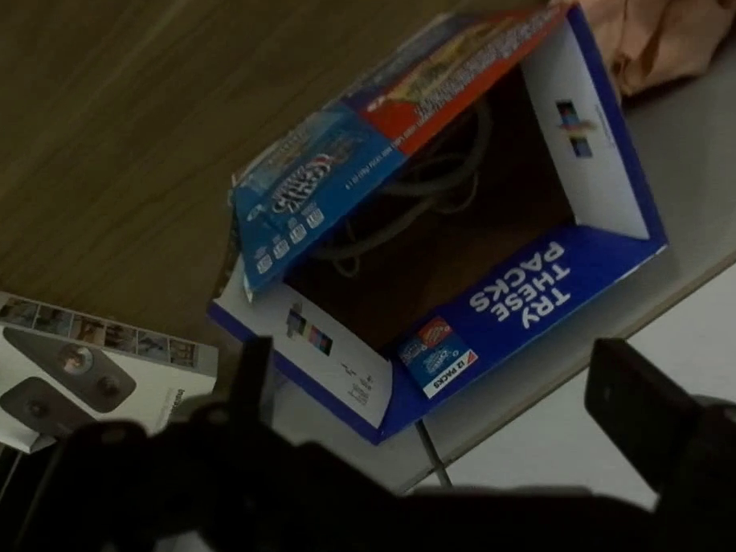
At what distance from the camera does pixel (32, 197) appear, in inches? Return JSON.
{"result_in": 20.6}

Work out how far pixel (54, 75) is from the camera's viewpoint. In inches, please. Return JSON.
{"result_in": 19.0}

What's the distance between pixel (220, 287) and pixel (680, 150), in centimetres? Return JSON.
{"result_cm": 39.9}

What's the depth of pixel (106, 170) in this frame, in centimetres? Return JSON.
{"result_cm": 52.7}

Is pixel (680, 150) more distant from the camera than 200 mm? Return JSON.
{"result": true}

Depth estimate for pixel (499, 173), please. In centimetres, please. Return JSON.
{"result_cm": 58.7}

